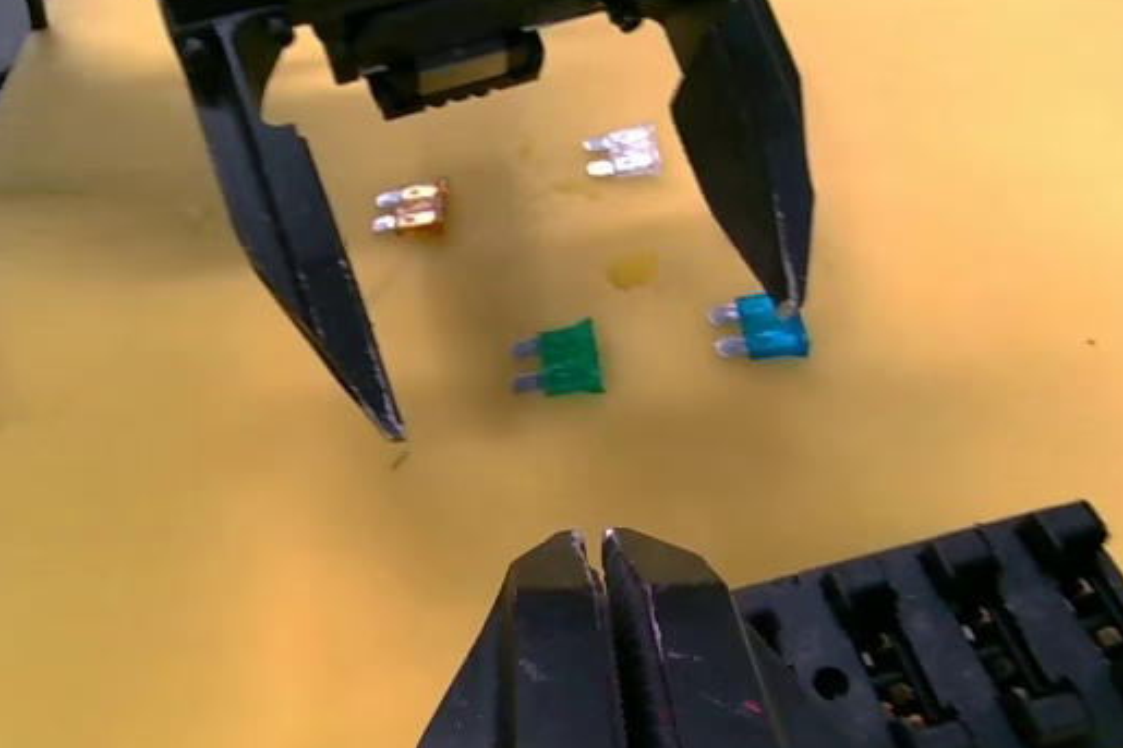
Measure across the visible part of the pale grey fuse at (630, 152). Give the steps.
True size ≈ 1.8 cm
Edges: (589, 160), (658, 148)
Apparent size = √((658 − 589)² + (160 − 148)²) = 70 px
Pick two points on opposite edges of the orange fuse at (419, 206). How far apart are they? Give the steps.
True size ≈ 1.8 cm
Edges: (378, 206), (448, 206)
Apparent size = 448 − 378 = 70 px
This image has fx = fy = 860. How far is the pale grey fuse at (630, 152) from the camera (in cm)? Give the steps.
Distance from the camera = focal length × true size ÷ apparent size = 860 × 1.8 ÷ 70 = 22.1 cm
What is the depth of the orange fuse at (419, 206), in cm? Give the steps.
Distance from the camera = focal length × true size ÷ apparent size = 860 × 1.8 ÷ 70 = 22.1 cm
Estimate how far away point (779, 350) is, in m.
0.179
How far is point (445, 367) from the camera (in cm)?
19.0
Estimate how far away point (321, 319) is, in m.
0.136
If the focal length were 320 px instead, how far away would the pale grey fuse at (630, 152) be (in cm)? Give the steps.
Distance from the camera = focal length × true size ÷ apparent size = 320 × 1.8 ÷ 70 = 8.2 cm
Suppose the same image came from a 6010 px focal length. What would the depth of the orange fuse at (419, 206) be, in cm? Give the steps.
Distance from the camera = focal length × true size ÷ apparent size = 6010 × 1.8 ÷ 70 = 154.5 cm
